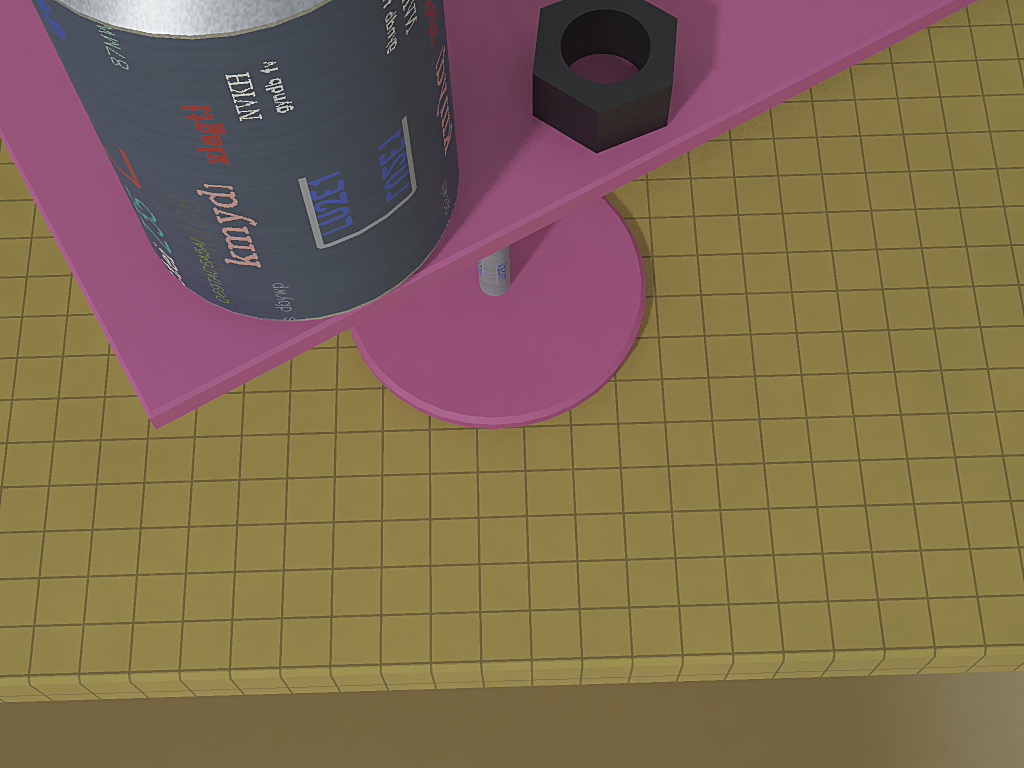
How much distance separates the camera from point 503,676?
1.680 ft

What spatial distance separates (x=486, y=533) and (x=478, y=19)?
0.213 metres

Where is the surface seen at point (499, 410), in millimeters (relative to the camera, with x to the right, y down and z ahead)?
(-5, 10, 532)

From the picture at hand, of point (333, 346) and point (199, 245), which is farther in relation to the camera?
point (333, 346)

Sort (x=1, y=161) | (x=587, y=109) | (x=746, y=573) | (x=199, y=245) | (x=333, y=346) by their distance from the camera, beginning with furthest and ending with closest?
1. (x=1, y=161)
2. (x=333, y=346)
3. (x=746, y=573)
4. (x=587, y=109)
5. (x=199, y=245)

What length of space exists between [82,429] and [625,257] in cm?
21.1

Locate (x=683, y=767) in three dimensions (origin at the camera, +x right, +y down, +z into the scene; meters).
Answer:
(0.128, 0.286, 1.096)

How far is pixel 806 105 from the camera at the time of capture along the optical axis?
1.943ft

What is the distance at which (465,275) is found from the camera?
1.819 feet

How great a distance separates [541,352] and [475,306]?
3.1cm

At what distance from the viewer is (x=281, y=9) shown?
23.3cm

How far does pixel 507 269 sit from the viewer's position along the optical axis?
53.8cm

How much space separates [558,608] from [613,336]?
0.103 metres

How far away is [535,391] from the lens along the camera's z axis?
53.5 centimetres

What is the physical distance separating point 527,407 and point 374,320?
0.067 metres

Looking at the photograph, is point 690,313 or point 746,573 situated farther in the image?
point 690,313

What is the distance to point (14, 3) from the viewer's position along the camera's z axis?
0.368 meters

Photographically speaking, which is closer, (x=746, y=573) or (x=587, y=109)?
(x=587, y=109)

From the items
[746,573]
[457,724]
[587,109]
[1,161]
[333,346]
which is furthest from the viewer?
[457,724]

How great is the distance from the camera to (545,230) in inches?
22.11

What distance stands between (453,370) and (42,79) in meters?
0.214

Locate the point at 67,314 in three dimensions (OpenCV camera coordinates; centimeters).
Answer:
(-16.9, -2.6, 55.9)

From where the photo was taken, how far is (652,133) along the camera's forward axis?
0.349 meters
